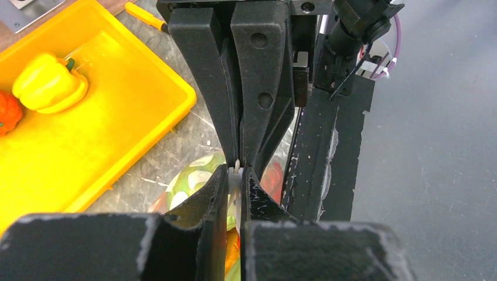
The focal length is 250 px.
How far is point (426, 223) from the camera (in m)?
0.421
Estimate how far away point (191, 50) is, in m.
0.117
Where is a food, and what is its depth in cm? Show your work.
Pixel: (50, 86)
Endpoints: (26, 107), (74, 63)
Span in pixels = √((74 - 26)² + (107 - 63)²) = 65 px
Actual span ≈ 9.1 cm
Distance = focal length × actual span / span in pixels = 250 × 9.1 / 65 = 35.0 cm
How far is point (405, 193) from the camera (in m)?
0.430
